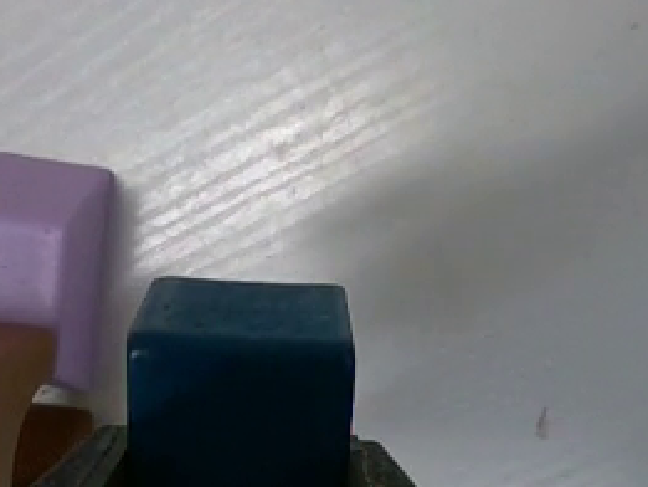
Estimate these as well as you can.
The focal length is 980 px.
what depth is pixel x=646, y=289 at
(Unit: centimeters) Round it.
Around 21 cm.

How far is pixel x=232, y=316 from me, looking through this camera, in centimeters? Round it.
Around 13 cm.

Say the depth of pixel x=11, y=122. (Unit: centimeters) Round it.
Around 22 cm.

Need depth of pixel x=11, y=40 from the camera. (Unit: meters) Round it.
Around 0.22 m.

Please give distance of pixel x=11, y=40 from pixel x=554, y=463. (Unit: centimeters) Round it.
Around 15 cm.

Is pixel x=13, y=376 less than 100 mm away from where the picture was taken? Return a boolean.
False

